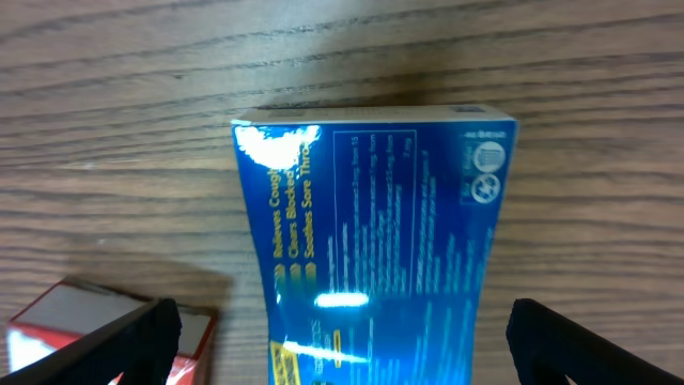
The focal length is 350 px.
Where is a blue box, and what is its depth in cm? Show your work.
Pixel: (374, 182)
Edge pixels: (257, 249), (491, 243)
Span in the image = sqrt((491 - 257)^2 + (249 - 243)^2) = 234 px
Physical span: about 7.3 cm
Depth = focal length * physical span / span in the image = 350 * 7.3 / 234 = 10.9 cm
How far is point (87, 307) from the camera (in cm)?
14.2
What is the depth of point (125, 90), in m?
0.123
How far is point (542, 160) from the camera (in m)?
0.128
